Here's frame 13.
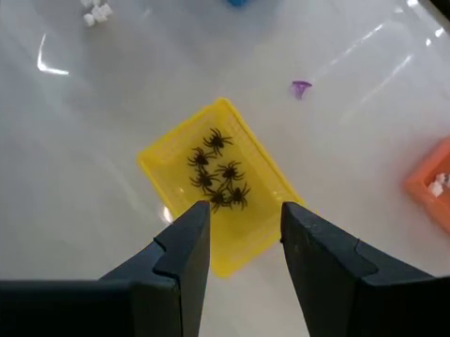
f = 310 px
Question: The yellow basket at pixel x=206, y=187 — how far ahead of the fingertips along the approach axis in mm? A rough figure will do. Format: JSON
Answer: {"value_mm": 230}

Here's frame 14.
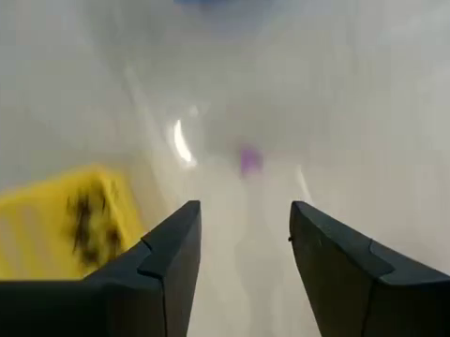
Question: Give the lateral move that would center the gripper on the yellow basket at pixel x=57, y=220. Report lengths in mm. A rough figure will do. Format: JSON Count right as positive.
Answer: {"right_mm": -161}

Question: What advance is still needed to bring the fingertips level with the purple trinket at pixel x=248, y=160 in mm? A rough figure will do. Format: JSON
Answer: {"value_mm": 148}

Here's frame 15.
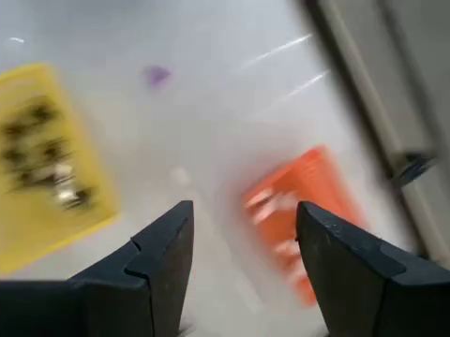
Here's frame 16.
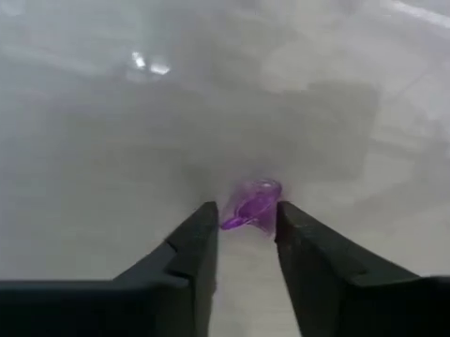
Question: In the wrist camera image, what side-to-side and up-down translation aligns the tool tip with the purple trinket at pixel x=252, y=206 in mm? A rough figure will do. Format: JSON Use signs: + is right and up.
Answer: {"right_mm": -1, "up_mm": 9}

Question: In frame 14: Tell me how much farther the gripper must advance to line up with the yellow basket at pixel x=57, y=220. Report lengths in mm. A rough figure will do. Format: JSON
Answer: {"value_mm": 143}

